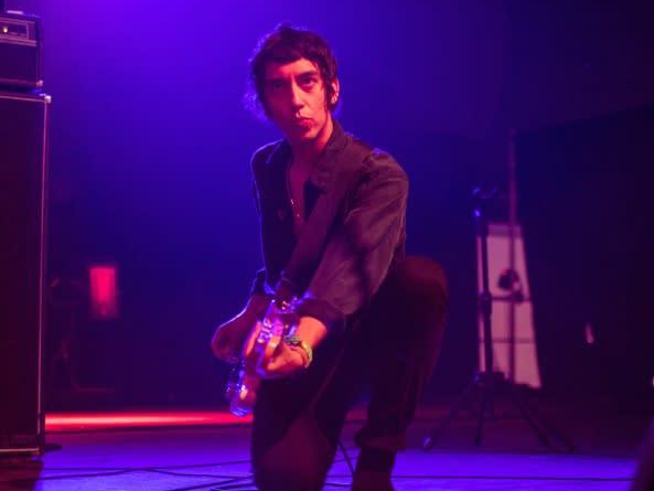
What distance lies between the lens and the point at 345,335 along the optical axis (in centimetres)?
226

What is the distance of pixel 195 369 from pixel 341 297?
7253 mm

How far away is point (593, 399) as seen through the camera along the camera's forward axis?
8.41 metres

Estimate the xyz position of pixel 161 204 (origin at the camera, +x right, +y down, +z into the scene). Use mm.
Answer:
(-1555, -383, 9017)

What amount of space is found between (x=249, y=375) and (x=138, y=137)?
23.8 feet

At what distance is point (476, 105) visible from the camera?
27.2 feet

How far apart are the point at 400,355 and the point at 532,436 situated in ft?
9.23

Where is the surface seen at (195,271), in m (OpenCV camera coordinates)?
(-1.25, 0.25, 9.14)

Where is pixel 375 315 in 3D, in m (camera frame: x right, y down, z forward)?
(0.11, 0.16, 2.24)

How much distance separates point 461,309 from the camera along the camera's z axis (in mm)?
9395

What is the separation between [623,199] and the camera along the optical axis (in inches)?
324

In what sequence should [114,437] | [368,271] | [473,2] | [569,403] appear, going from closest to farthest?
[368,271]
[114,437]
[473,2]
[569,403]

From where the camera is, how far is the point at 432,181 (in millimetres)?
9341

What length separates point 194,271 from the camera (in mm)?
9131

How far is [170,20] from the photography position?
270 inches

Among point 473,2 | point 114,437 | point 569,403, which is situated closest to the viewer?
point 114,437

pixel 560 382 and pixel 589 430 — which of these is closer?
pixel 589 430

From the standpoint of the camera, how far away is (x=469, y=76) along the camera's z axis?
7.56m

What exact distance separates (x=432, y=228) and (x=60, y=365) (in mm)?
3722

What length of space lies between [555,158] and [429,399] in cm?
248

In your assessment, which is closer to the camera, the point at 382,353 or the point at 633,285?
the point at 382,353

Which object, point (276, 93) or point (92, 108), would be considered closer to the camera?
point (276, 93)

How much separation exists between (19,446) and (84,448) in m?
0.93
